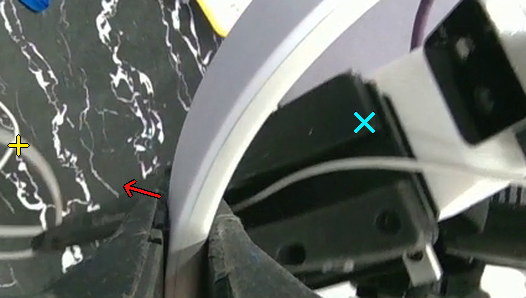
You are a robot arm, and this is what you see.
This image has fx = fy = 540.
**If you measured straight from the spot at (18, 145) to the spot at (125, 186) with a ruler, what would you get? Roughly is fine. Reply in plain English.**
~13 cm

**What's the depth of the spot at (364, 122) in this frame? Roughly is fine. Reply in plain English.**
The camera is 19 cm from the spot at (364, 122).

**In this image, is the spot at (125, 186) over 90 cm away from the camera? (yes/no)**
No

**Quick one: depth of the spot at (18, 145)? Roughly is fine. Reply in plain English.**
Looks like 44 cm.

